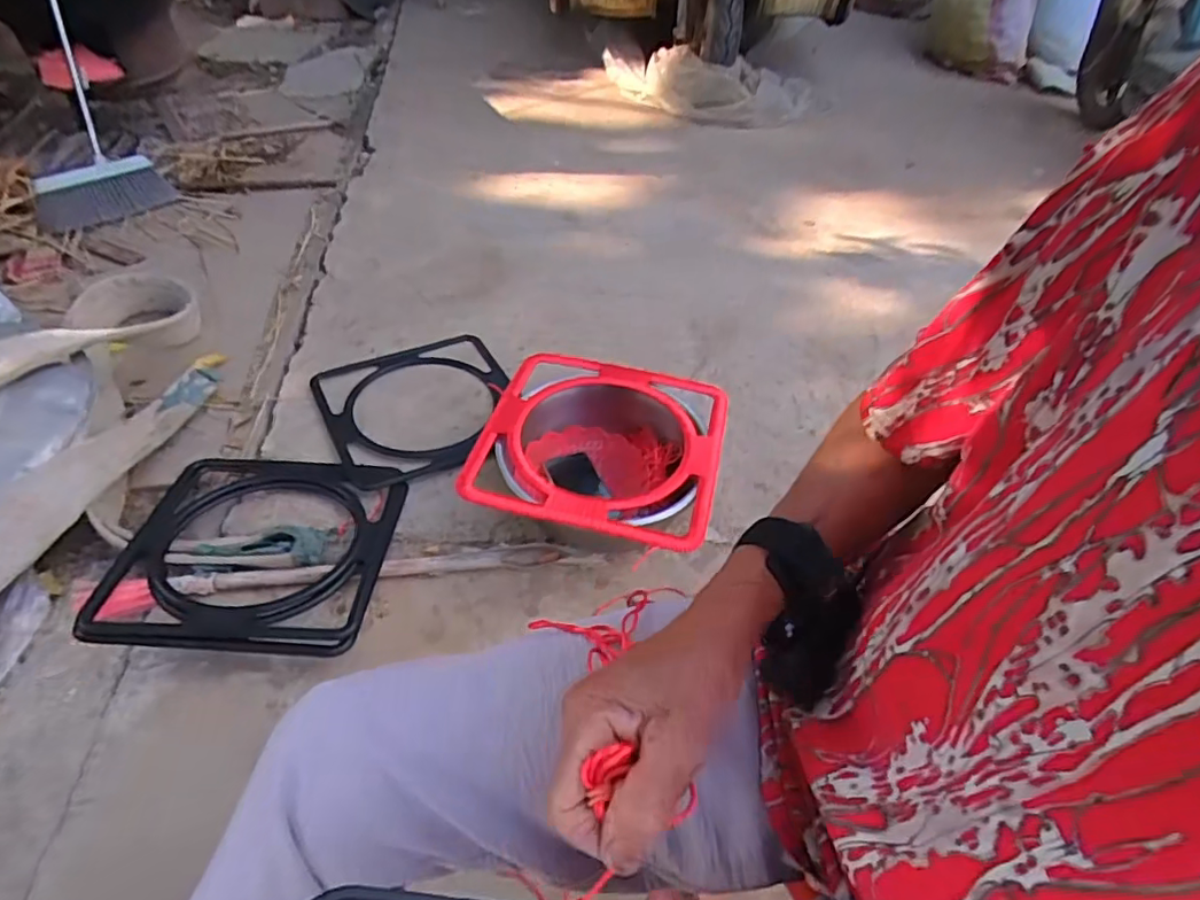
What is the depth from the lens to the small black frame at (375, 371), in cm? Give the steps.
Opposite edges: (325, 428), (509, 381)
Actual size across the view ≈ 34.1 cm
Size in pixels = √((509 − 325)² + (428 − 381)²) = 190 px
Focal length ≈ 640 px
Distance from the camera = focal length × actual size / size in pixels = 640 × 34.1 / 190 = 114.9 cm
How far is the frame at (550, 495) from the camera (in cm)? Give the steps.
Opposite edges: (477, 437), (716, 490)
Actual size across the view ≈ 35.9 cm
Size in pixels = √((716 − 477)² + (490 − 437)²) = 245 px
Distance from the camera = focal length × actual size / size in pixels = 640 × 35.9 / 245 = 93.8 cm
